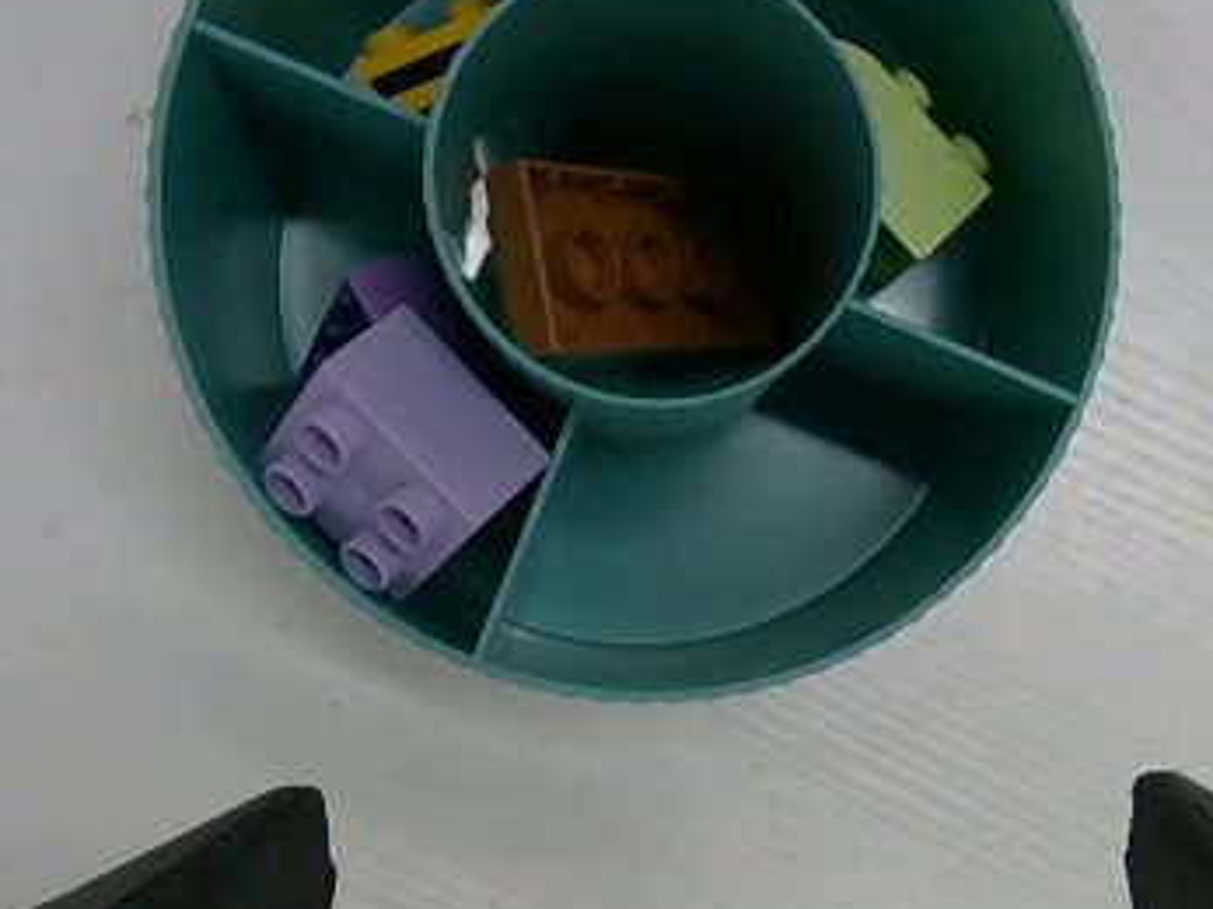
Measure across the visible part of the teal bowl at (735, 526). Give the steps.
Actual size: about 14.8 cm
Edges: (152, 241), (1116, 241)
Size in the image = 1116 - 152 = 964 px
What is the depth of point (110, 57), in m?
0.287
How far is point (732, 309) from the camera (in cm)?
26.7
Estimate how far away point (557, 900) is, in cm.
31.2
